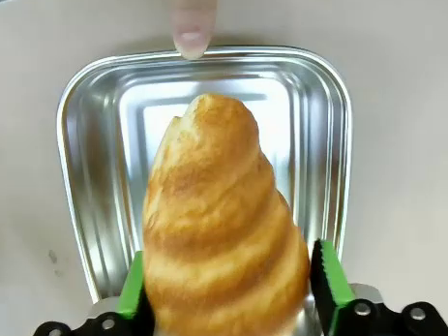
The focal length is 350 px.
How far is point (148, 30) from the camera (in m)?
0.182
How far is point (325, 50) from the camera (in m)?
0.185
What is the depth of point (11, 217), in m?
0.220
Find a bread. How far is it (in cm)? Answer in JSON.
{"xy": [225, 259], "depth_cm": 10.1}
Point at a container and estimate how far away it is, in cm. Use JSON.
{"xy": [118, 106], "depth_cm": 19.0}
